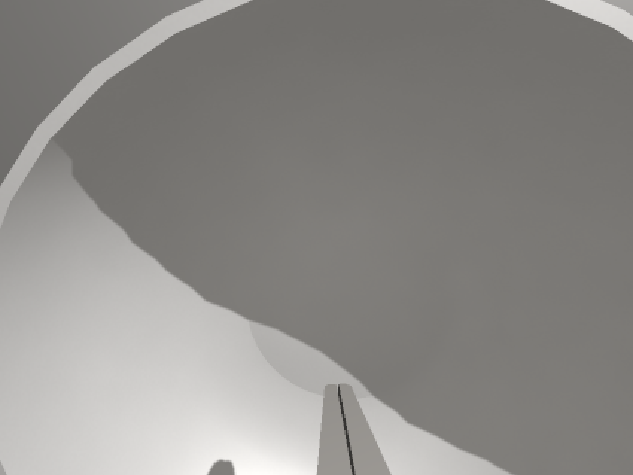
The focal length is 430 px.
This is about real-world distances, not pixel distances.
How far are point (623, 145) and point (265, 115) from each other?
0.087m

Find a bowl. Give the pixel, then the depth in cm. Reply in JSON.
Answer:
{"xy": [353, 244], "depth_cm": 14.7}

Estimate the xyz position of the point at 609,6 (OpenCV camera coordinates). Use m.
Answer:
(0.050, -0.039, 0.075)

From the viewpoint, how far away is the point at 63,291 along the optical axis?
0.111 metres

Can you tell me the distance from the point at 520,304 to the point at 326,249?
0.068 metres

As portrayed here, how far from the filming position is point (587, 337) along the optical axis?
13.6cm

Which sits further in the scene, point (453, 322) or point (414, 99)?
point (453, 322)

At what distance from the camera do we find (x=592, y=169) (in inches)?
4.42

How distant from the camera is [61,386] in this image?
11.7 cm

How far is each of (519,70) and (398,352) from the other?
0.333ft

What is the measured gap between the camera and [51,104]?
5.41 inches

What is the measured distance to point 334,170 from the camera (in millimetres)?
138

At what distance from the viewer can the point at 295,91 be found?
111 millimetres

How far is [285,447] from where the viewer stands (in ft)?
0.527

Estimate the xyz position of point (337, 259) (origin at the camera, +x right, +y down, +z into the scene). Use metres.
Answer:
(0.007, 0.008, 0.149)

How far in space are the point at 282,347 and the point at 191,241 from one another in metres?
0.053
